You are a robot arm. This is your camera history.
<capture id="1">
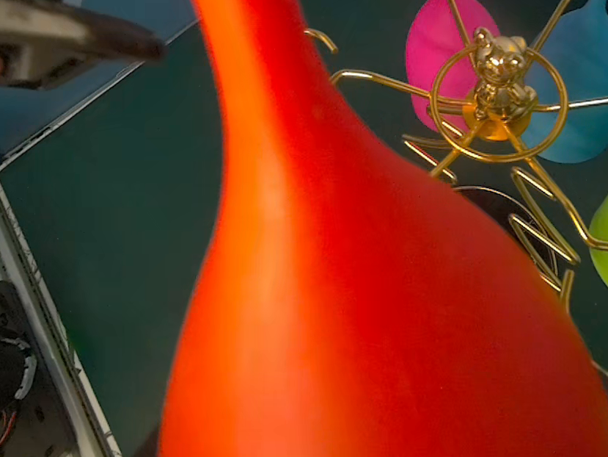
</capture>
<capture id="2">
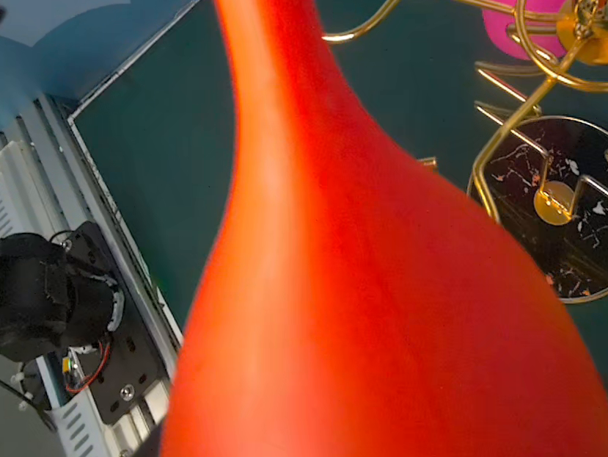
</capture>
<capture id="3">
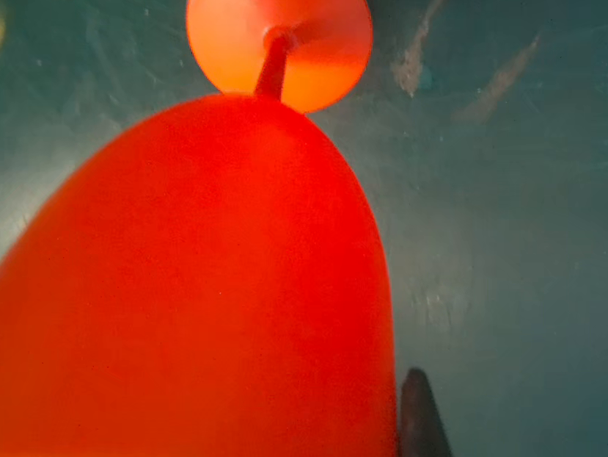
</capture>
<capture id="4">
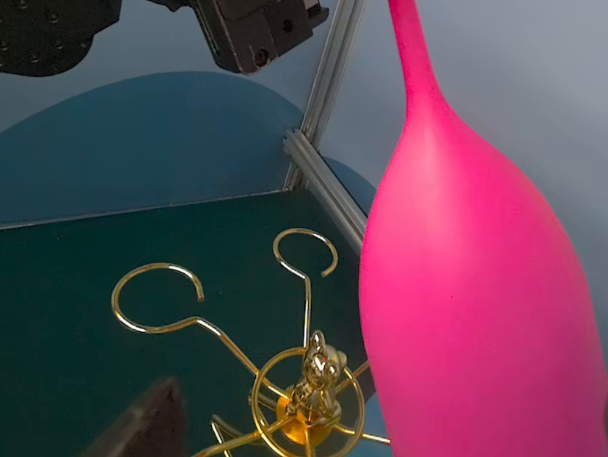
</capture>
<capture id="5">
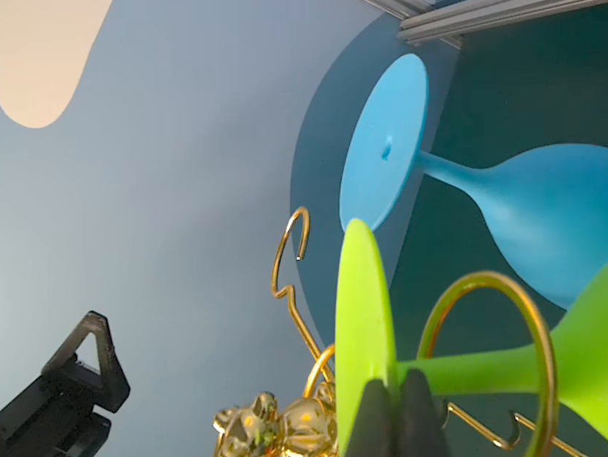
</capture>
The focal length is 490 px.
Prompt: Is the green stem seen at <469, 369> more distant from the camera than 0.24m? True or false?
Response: false

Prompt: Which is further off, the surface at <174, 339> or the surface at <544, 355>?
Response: The surface at <174, 339> is deeper.

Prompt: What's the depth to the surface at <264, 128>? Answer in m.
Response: 0.766m or so.

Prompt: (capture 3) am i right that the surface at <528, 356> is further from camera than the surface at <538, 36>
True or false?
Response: true

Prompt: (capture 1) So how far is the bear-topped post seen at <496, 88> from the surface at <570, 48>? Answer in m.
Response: 0.132m

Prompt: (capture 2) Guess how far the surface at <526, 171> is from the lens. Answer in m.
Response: Approximately 0.426m.

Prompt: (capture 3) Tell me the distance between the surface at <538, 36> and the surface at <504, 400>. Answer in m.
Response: That's roughly 0.204m.

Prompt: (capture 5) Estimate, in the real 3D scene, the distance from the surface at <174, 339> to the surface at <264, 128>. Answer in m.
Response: The distance is about 0.314m.

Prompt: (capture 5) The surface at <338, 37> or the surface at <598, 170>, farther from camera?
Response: The more distant is the surface at <338, 37>.

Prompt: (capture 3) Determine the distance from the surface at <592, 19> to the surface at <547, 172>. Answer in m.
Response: Straight line: 0.078m.

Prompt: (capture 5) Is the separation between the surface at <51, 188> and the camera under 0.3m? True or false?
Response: false

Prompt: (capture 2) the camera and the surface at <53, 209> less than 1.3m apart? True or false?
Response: true

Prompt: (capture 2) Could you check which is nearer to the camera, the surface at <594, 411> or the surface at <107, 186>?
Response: The surface at <594, 411> is nearer.

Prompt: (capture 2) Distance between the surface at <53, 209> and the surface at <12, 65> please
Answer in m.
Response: Estimated: 0.189m.

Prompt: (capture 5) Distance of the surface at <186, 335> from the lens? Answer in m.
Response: I'd say 0.810m.

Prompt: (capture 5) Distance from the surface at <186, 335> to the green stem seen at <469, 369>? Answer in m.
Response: About 0.731m, straight-line.

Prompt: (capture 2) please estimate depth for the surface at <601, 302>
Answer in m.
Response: 0.399m.

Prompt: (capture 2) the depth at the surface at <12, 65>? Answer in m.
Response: It's roughly 0.685m from the lens.

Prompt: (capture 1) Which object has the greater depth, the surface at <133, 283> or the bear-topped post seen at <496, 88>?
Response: The surface at <133, 283>, I'd say.

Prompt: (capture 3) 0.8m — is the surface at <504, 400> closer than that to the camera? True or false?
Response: true

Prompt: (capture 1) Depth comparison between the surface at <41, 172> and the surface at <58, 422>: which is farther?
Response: The surface at <41, 172> is farther.

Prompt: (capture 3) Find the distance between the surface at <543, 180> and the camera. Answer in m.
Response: Roughly 0.251m from the viewpoint.

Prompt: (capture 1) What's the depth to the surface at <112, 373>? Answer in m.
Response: I'd say 0.573m.

